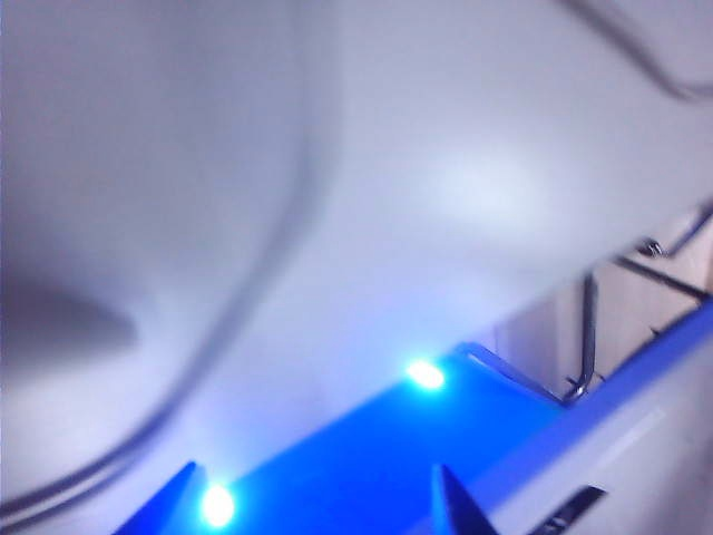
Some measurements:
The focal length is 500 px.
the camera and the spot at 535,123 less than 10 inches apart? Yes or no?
Yes
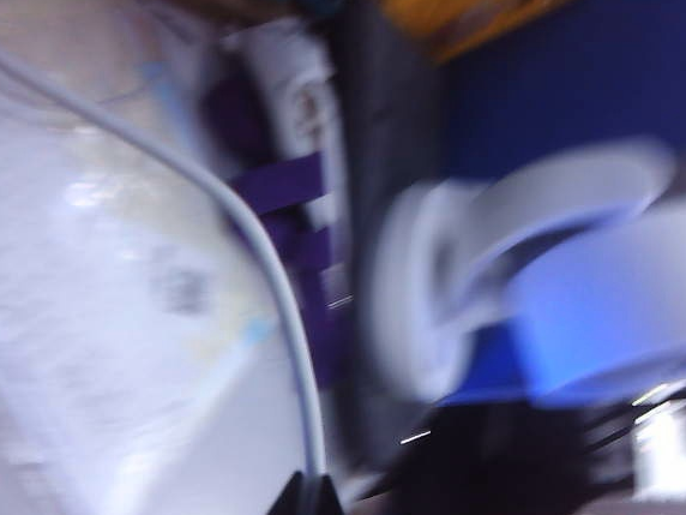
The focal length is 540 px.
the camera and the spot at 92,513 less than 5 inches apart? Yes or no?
No
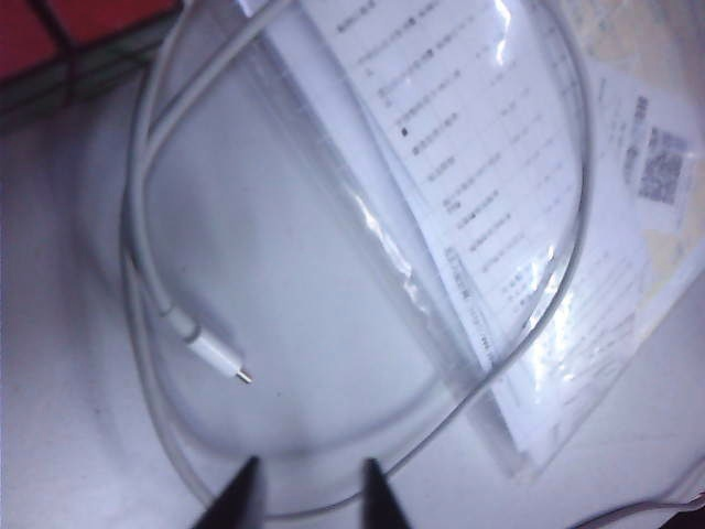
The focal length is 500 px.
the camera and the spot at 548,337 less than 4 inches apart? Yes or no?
No
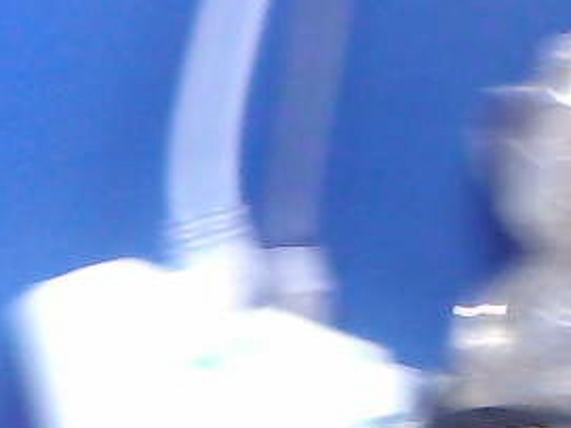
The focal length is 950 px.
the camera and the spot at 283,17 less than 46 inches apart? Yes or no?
Yes
